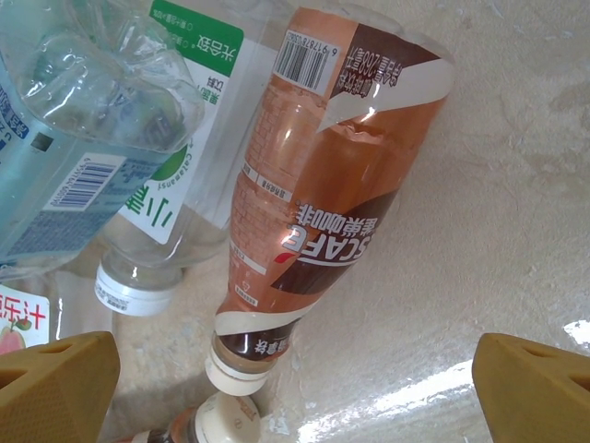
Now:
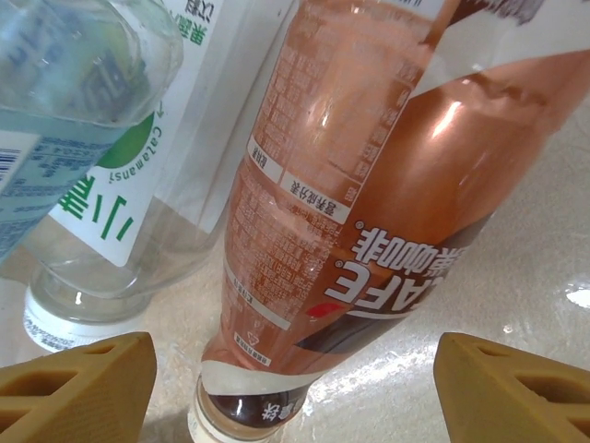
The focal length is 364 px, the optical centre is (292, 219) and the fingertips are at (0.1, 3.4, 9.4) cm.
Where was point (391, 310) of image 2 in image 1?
[325, 258]
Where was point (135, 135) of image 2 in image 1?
[176, 158]
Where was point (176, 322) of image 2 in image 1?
[199, 300]
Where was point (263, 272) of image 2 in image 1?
[248, 237]
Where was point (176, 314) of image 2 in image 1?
[200, 293]
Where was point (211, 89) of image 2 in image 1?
[221, 131]
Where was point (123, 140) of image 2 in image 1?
[168, 161]
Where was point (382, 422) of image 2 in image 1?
[350, 372]
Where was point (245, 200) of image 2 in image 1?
[239, 194]
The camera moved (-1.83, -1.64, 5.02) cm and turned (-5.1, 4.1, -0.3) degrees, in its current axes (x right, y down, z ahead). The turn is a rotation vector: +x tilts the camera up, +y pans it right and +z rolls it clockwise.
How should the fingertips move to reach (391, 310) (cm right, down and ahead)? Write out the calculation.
In image 1: (325, 258)
Lens distortion: small
Corrected for the turn = (325, 258) rotated by (5.1, -4.1, 0.3) degrees = (299, 225)
Shift in x = 299 − 391 = -92 px
Pixels from centre = 299 − 292 = 7 px
Depth = (focal length × move right − pixels from centre × move ahead) / shift = (364 × (-1.83) − 7 × 5.02) / (-92) = (-666.12 − 35.14) / (-92) = -701.26 / (-92) = 7.6 cm
Right of the camera = (x − centre x) × depth / focal length = (391 − 292) × 7.6 / 364 = 2.1 cm
Down from the camera = (y − centre y) × depth / focal length = (310 − 219) × 7.6 / 364 = 1.9 cm
From the fingertips = (right, down, depth) − fingertips = (2.1, 1.9, 7.6) − (0.1, 3.4, 9.4) = (2.0, -1.5, -1.8) cm
Between the fingers? no
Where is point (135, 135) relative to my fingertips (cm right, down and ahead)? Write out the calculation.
In image 1: (176, 158)
Lens distortion: small, but the parallax is too slight for a reliable depth
Estimated depth ≈ 9.4 cm
Right of the camera = (x − centre x) × depth / focal length = (135 − 292) × 9.4 / 364 = -4.1 cm
Down from the camera = (y − centre y) × depth / focal length = (135 − 219) × 9.4 / 364 = -2.2 cm
From the fingertips = (right, down, depth) − fingertips = (-4.1, -2.2, 9.4) − (0.1, 3.4, 9.4) = (-4.2, -5.6, 0.0) cm
Between the fingers? no
